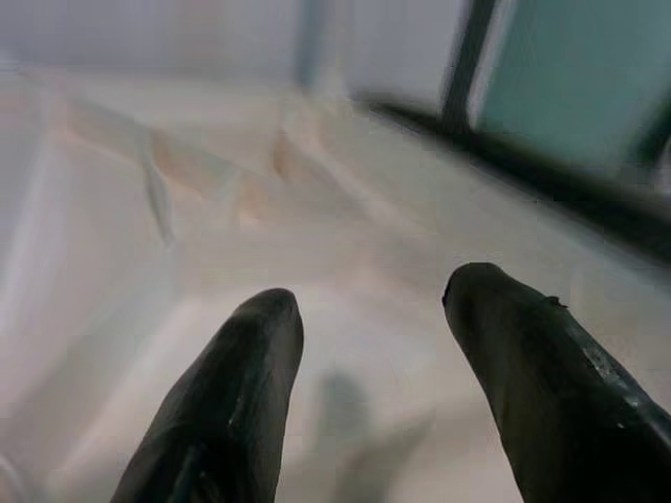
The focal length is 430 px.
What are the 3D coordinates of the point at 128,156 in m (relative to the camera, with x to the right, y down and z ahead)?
(-0.143, -0.064, 0.289)

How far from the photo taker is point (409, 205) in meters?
0.291

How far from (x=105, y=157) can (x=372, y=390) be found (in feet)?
0.778

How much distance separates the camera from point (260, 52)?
19.07 inches

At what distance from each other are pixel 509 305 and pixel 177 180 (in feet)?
0.791

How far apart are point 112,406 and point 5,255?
0.082 metres

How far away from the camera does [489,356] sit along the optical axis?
0.081 metres

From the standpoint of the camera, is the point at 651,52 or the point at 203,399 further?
the point at 651,52

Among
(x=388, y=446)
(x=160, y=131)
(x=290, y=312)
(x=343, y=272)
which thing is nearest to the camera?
(x=290, y=312)

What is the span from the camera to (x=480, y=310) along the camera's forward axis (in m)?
0.088

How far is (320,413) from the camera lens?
0.153 m

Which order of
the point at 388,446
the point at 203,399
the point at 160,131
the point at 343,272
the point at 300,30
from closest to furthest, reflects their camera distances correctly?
the point at 203,399 → the point at 388,446 → the point at 343,272 → the point at 160,131 → the point at 300,30

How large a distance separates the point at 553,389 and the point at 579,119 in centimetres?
95.1

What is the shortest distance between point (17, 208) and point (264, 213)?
11.9 centimetres

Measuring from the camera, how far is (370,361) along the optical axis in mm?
180

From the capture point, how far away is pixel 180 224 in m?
0.227

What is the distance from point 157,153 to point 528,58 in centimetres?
70.8

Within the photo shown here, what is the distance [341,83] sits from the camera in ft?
1.627

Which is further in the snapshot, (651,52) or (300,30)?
(651,52)

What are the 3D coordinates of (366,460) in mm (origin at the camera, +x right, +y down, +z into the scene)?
(9, 68, 138)

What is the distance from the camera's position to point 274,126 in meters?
0.388

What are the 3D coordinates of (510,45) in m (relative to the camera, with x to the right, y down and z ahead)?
(0.289, -0.349, 0.720)

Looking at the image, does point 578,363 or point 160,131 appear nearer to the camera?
point 578,363
